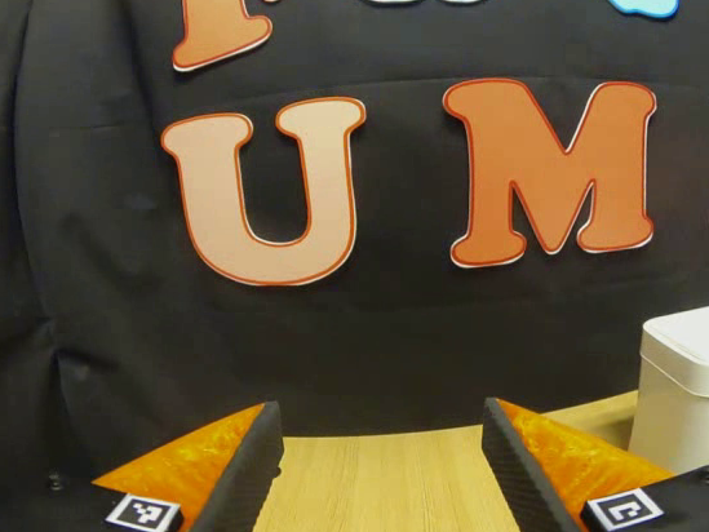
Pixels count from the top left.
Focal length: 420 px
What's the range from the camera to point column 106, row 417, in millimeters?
around 212 mm
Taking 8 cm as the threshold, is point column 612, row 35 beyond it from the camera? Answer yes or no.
yes
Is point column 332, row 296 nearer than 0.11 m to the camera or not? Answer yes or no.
no
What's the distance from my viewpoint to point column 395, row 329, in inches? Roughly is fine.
around 9 in
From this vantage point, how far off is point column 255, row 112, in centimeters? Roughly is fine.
around 20 cm
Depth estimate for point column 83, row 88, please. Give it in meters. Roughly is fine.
around 0.18 m
